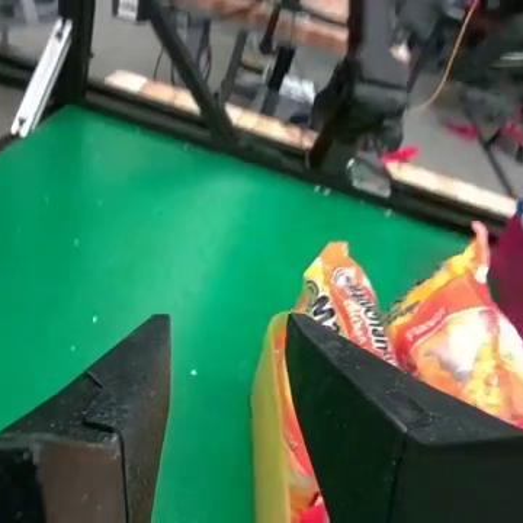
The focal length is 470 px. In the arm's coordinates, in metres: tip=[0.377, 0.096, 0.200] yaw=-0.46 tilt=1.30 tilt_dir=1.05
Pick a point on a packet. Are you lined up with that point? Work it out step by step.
Packet: at (456, 343)
Where the gripper would land if it went straight down: below the image
Offset right in the image ≈ 0.121 m
Offset up in the image ≈ 0.070 m
Image right, in the arm's axes = (cos(yaw), sin(yaw)) = (cos(-0.46), sin(-0.46)) = (0.896, -0.444)
Image up, in the arm's axes = (-sin(yaw), cos(yaw)) = (0.444, 0.896)
Move = offset right × image right + offset up × image up = 0.121 × (0.896, -0.444) + 0.070 × (0.444, 0.896) = (0.139, 0.009) m
New position = tip + move = (0.377, 0.096) + (0.139, 0.009) = (0.516, 0.105) m
Length of the move = √(0.139² + 0.009²) = 0.139 m
Lined up (within 0.02 m)? 0.139 ≥ 0.02, so no
